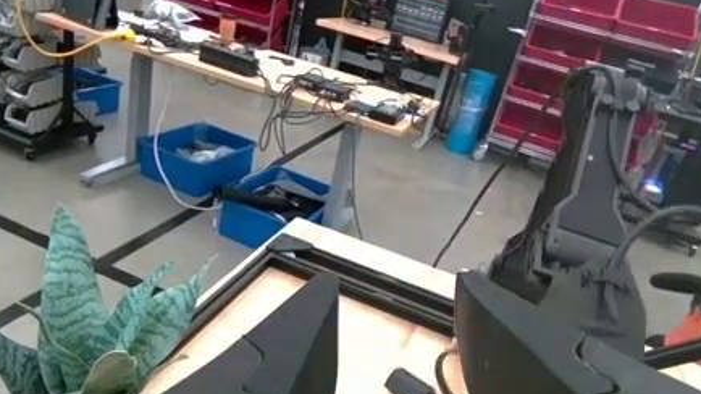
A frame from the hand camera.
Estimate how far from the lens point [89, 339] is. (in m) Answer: 0.397
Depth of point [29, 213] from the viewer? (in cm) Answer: 231.8
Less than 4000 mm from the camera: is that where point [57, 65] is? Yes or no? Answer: Yes.
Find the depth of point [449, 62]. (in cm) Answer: 405.0
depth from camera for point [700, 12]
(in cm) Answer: 389.1
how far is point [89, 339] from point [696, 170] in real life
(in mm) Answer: 4136
